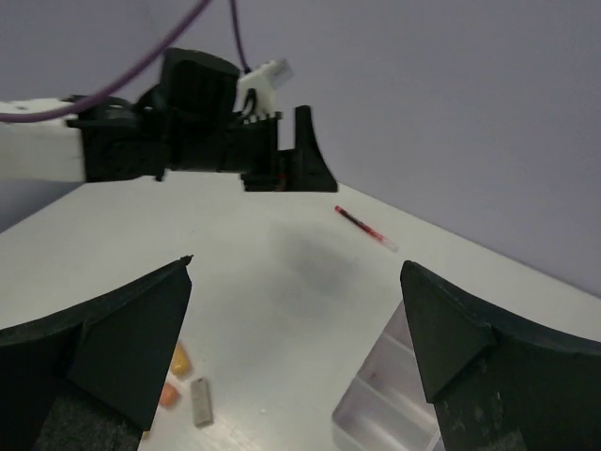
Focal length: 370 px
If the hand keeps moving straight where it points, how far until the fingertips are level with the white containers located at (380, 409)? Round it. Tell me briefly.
Something like 2 cm.
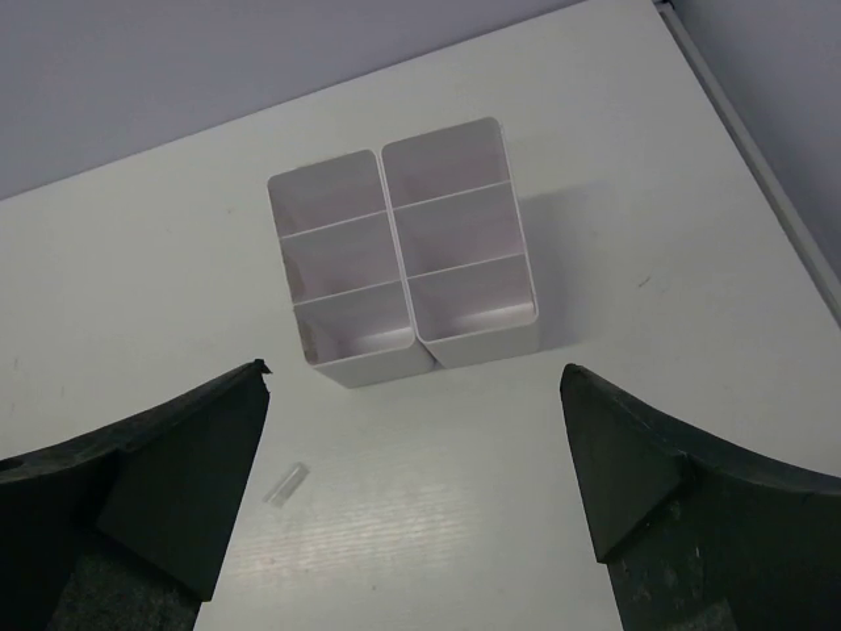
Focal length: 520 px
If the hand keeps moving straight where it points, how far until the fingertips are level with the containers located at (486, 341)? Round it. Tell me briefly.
Something like 16 cm.
